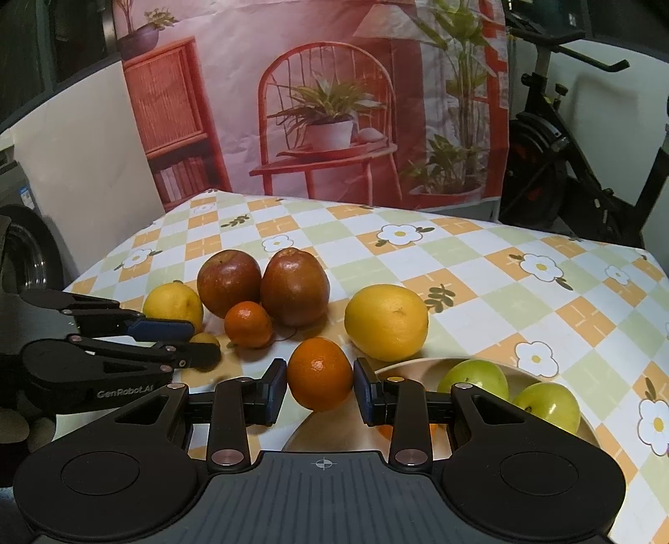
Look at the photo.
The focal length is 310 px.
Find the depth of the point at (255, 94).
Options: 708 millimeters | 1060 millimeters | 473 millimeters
708 millimeters
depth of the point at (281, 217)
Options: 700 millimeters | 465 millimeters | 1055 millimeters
465 millimeters
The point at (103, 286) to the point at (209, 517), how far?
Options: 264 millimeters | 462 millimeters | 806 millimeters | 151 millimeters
462 millimeters
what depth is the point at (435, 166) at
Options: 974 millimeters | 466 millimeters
974 millimeters
